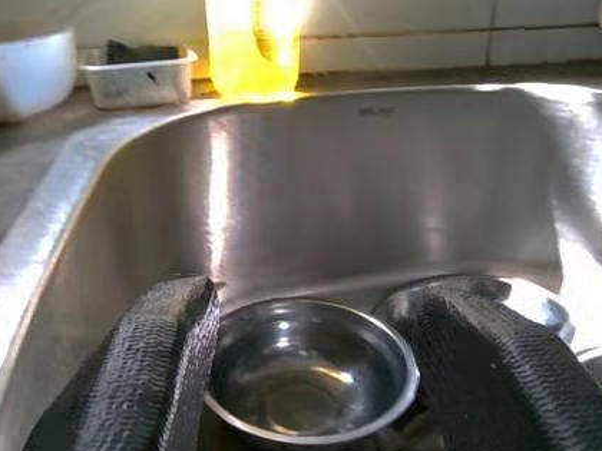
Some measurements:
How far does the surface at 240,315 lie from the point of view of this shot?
474 mm

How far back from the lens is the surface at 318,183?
508 mm

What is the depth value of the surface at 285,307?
483 mm

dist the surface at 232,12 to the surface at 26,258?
286 mm

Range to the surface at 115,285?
314 mm

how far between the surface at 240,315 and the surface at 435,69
288 mm

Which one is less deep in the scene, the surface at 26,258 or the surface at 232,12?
the surface at 26,258

